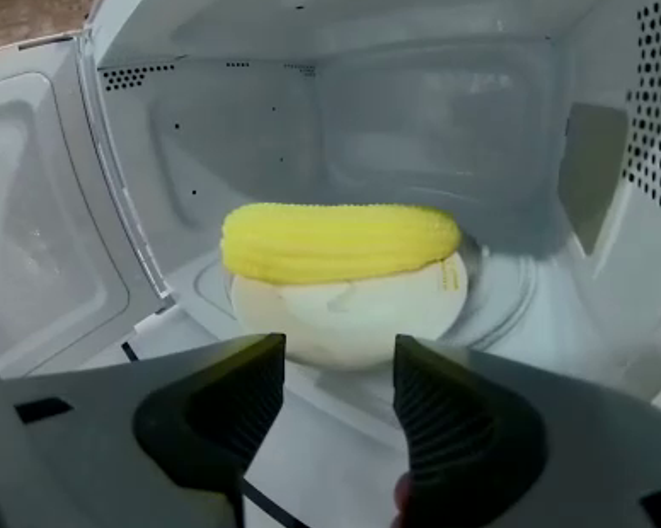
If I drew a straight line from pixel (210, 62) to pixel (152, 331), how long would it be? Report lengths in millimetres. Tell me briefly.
Somewhere around 246 millimetres.
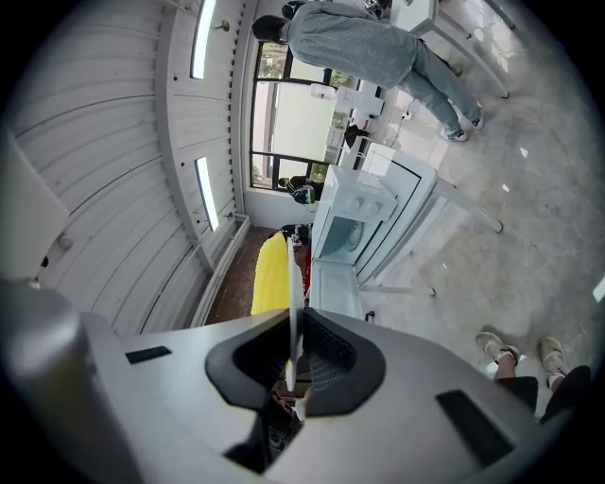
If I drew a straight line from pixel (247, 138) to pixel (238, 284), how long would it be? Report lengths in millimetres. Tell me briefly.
Somewhere around 3270 millimetres.
